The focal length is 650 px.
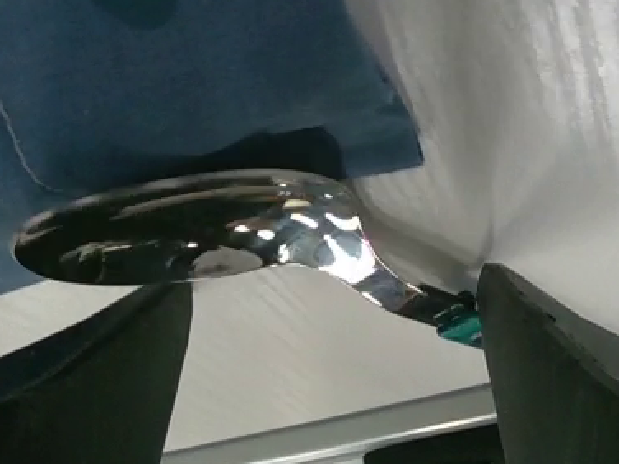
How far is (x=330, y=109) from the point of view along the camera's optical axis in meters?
0.096

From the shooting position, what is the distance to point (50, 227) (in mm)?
105

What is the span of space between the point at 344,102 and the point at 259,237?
2.9cm

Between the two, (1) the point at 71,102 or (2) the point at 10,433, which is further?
(1) the point at 71,102

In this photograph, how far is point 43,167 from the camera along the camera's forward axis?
0.105 m

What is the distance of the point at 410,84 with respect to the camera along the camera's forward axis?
0.101 meters

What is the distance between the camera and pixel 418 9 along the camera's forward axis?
8.9cm

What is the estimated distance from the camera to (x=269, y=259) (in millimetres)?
115

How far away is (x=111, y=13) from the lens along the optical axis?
81 mm

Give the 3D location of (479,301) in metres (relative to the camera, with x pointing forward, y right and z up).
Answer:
(0.139, 0.037, -0.015)

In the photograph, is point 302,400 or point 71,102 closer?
point 71,102

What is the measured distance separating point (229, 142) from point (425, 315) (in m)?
0.078

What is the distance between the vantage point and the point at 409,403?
236 millimetres

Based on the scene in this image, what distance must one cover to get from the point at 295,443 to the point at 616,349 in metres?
0.185

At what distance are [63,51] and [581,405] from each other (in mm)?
81

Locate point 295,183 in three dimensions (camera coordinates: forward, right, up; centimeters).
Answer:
(10.5, -0.2, 0.8)

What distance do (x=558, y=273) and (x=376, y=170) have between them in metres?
0.069

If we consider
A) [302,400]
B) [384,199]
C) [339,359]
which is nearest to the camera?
[384,199]

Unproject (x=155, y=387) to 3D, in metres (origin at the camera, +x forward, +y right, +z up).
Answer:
(0.120, -0.028, -0.028)

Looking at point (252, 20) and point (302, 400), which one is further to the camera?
point (302, 400)

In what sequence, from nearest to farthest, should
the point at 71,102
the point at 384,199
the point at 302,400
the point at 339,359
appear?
1. the point at 71,102
2. the point at 384,199
3. the point at 339,359
4. the point at 302,400

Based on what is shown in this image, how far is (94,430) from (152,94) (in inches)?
1.86

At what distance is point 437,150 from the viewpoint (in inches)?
4.50
